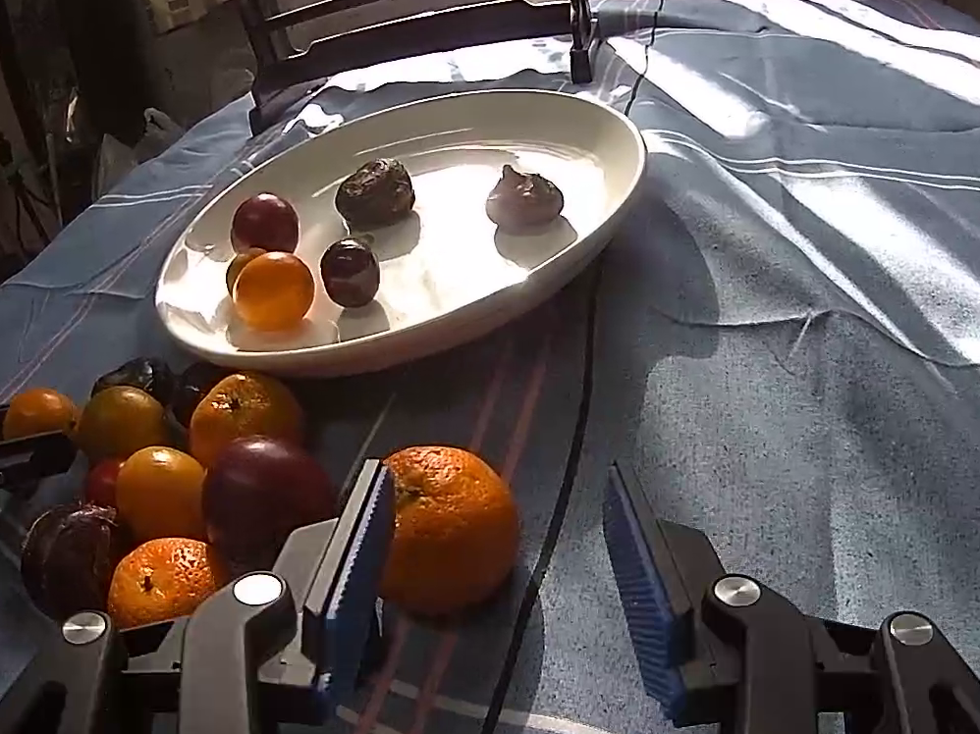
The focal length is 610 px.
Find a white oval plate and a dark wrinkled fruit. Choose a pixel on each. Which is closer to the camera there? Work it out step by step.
White oval plate: pixel (456, 278), depth ≈ 26.7 cm
Dark wrinkled fruit: pixel (379, 193), depth ≈ 31.0 cm
Depths: 26.7 < 31.0
Closer to the camera: white oval plate
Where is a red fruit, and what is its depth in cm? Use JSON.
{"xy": [264, 486], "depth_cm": 15.7}
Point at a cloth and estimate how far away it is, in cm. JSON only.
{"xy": [908, 335], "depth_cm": 18.8}
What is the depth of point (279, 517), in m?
0.156
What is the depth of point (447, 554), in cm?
13.6
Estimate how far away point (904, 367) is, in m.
0.169
